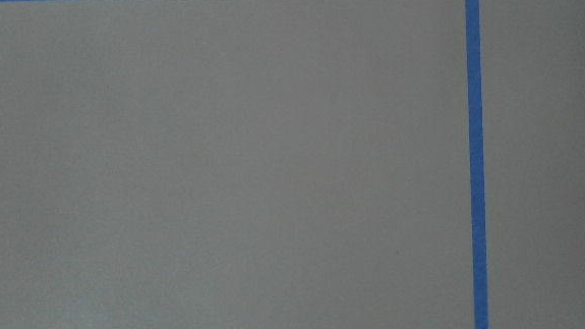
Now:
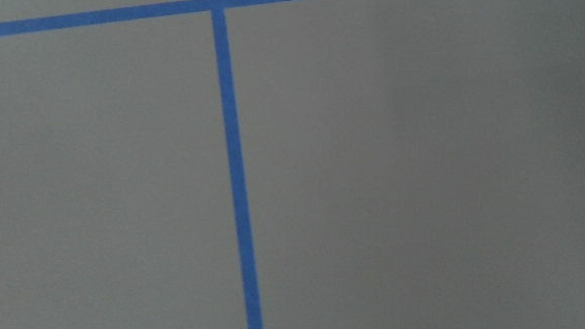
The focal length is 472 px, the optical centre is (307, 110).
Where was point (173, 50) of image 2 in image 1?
[422, 26]
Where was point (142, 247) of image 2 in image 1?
[376, 209]
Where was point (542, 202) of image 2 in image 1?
out of view
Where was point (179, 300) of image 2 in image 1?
[405, 262]
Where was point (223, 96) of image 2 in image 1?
[465, 77]
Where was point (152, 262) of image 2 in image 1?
[383, 224]
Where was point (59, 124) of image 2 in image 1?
[310, 86]
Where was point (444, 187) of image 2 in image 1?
out of view
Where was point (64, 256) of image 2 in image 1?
[306, 207]
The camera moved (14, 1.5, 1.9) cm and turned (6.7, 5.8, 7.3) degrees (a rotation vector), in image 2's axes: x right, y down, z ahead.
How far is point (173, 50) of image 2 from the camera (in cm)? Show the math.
In image 1: (422, 26)
Lens distortion: small
With the camera's turn undone = (422, 26) rotated by (-6.7, -5.8, -7.3) degrees = (363, 73)
Shift in x = 363 - 173 = 190 px
Pixels from centre = 363 - 307 = 56 px
Depth = (focal length · move right - pixels from centre · move ahead) / shift = (472 · 14 - 56 · 1.9) / 190 = (6608 - 106.4) / 190 = 6501.6 / 190 = 34.2 cm
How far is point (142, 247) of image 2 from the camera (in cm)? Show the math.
In image 1: (376, 209)
Lens distortion: small
With the camera's turn undone = (376, 209) rotated by (-6.7, -5.8, -7.3) degrees = (345, 260)
Shift in x = 345 - 142 = 203 px
Pixels from centre = 345 - 307 = 38 px
Depth = (focal length · move right - pixels from centre · move ahead) / shift = (472 · 14 - 38 · 1.9) / 203 = (6608 - 72.2) / 203 = 6535.8 / 203 = 32.2 cm
